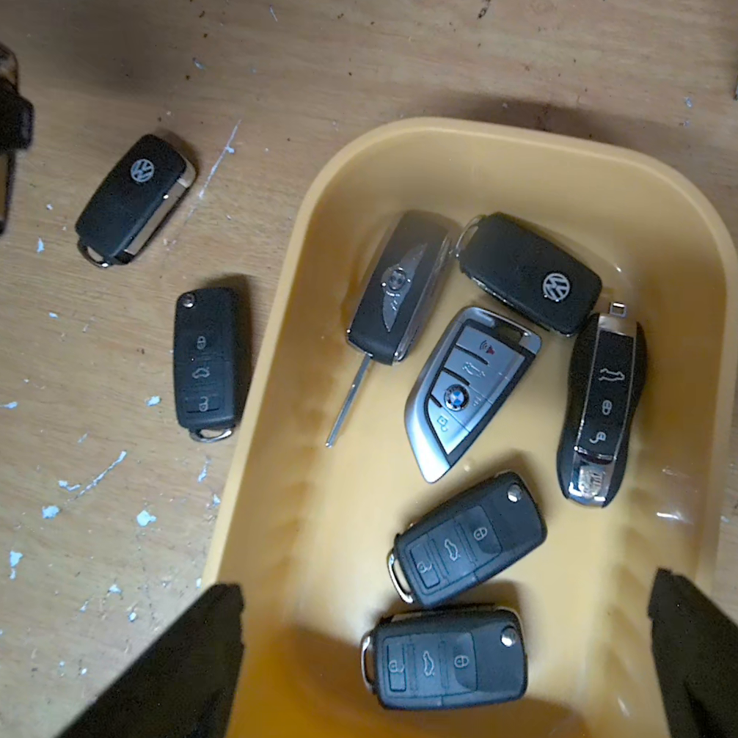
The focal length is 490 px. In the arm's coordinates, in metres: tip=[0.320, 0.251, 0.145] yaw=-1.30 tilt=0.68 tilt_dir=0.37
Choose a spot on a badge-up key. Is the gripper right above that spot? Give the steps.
Badge-up key: at (134, 198)
Spot straight below the gripper: (459, 515)
Gap right in the image ≈ -0.167 m
Gap up in the image ≈ 0.142 m
Image right, in the arm's axes = (cos(yaw), sin(yaw)) = (cos(-1.30), sin(-1.30)) = (0.267, -0.964)
Image up, in the arm's axes = (-sin(yaw), cos(yaw)) = (0.964, 0.267)
Move = gap right · image right + gap up · image up = -0.167 · (0.267, -0.964) + 0.142 · (0.964, 0.267) = (0.092, 0.199) m
Goal = tip + move = (0.320, 0.251) + (0.092, 0.199) = (0.412, 0.450) m
Length of the move = √(0.092² + 0.199²) = 0.219 m
Lined up (within 0.02 m)? 0.219 ≥ 0.02, so no
